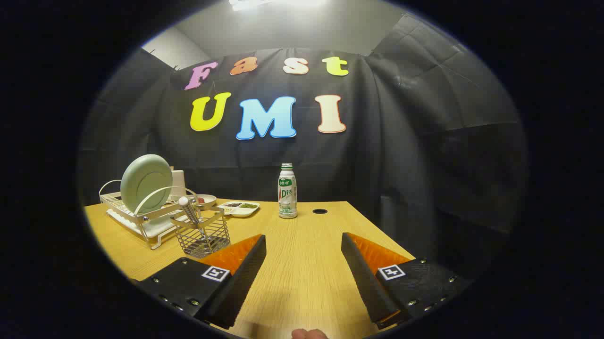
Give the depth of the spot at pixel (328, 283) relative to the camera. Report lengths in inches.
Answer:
6 inches
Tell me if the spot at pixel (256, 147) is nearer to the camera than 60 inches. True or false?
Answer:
True
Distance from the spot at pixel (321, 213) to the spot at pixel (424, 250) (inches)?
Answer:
21 inches
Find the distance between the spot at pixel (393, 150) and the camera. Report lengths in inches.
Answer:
28 inches
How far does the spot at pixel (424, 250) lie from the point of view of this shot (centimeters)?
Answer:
46 centimeters
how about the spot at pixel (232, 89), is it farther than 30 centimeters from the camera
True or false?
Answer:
True
